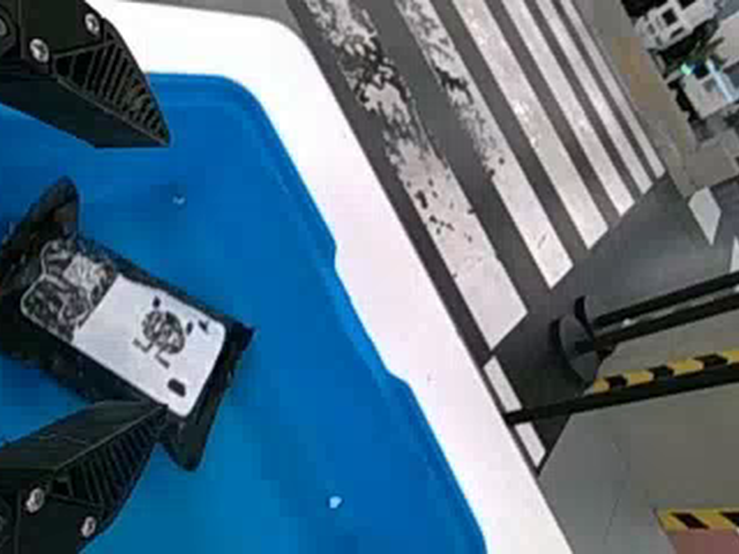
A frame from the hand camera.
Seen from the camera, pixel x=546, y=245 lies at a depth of 260.9 cm.
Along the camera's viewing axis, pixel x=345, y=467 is 30.0 cm out.
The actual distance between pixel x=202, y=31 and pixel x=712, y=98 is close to 907.7 cm.
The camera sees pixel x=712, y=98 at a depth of 747.4 cm.
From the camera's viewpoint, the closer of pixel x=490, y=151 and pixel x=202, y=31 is pixel x=202, y=31.
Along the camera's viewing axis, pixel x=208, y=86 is 26.7 cm out.
